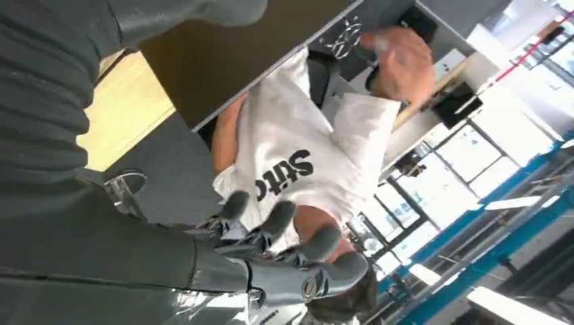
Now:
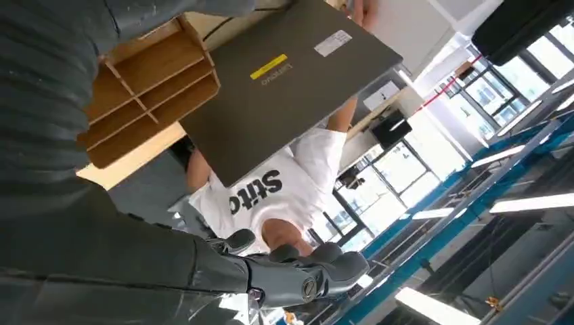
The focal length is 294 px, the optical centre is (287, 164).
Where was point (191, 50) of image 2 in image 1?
out of view
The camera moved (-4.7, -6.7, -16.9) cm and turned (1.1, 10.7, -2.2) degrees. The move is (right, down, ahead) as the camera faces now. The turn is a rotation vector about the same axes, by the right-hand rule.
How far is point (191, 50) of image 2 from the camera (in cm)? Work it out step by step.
In image 1: out of view, so can't triangulate
Depth by eye ≈ 38.2 cm
